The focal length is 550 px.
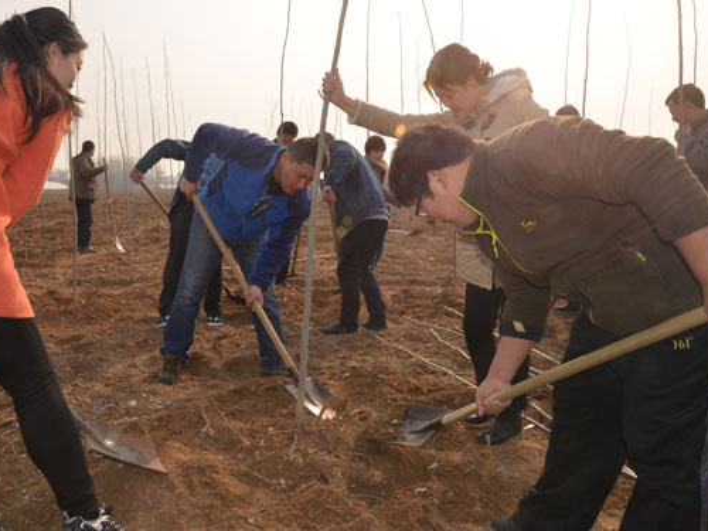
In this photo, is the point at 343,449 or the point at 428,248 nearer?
the point at 343,449

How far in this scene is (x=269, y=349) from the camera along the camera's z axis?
3.19 meters

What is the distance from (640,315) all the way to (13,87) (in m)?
1.58

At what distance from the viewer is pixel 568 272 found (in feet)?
4.49

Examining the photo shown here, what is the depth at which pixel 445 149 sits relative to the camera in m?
1.35

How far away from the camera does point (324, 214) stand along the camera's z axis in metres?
16.4

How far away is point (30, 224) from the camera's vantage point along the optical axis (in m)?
11.4

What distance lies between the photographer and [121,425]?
240cm

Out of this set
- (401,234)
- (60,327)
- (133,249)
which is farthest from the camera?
(401,234)

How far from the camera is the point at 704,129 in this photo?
365 centimetres

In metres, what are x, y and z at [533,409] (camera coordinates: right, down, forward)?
(0.91, 0.73, 2.84)

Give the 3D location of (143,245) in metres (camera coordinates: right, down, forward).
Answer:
(-3.46, -0.33, 8.81)

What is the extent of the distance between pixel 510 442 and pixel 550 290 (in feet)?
3.64

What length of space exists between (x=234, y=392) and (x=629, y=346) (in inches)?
79.7

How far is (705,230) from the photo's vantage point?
3.65 ft

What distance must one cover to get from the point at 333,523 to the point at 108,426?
1.17 m

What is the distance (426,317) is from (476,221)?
3.37 metres

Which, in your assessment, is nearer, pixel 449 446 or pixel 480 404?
pixel 480 404

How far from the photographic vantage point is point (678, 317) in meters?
1.26

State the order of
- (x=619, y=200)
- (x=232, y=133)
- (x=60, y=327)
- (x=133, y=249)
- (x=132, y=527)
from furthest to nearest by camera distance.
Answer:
1. (x=133, y=249)
2. (x=60, y=327)
3. (x=232, y=133)
4. (x=132, y=527)
5. (x=619, y=200)

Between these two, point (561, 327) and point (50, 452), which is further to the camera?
point (561, 327)

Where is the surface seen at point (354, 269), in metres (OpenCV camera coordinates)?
(0.00, 0.03, 4.24)

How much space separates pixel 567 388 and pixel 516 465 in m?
0.86
